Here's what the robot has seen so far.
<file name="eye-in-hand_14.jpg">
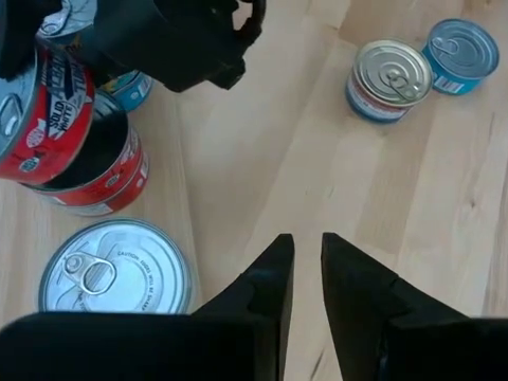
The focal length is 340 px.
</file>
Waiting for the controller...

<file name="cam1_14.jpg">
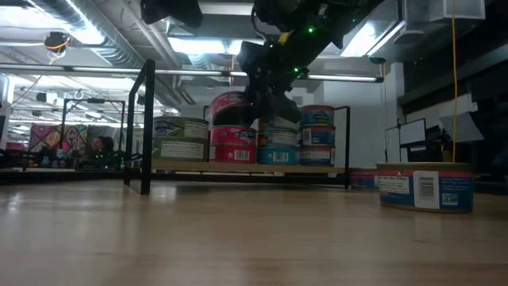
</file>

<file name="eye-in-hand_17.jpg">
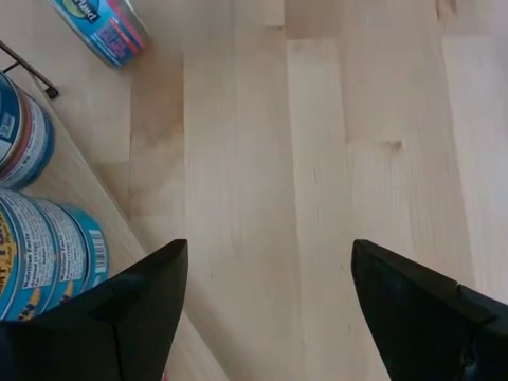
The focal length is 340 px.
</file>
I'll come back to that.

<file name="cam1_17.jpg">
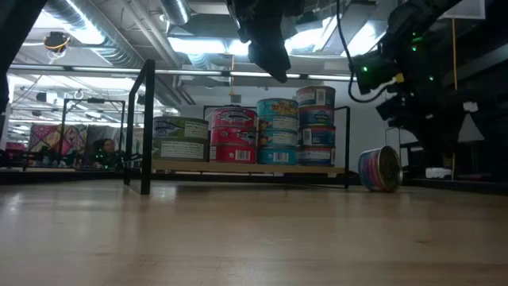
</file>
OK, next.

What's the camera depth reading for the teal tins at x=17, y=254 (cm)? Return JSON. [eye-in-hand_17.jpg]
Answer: {"value_cm": 13.8}
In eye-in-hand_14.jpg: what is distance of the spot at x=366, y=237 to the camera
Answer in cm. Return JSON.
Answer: {"value_cm": 33.6}
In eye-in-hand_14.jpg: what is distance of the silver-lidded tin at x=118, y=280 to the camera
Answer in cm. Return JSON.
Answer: {"value_cm": 21.5}
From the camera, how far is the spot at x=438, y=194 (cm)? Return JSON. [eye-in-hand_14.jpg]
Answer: {"value_cm": 35.4}
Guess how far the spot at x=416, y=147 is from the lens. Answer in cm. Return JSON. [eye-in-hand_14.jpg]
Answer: {"value_cm": 37.1}
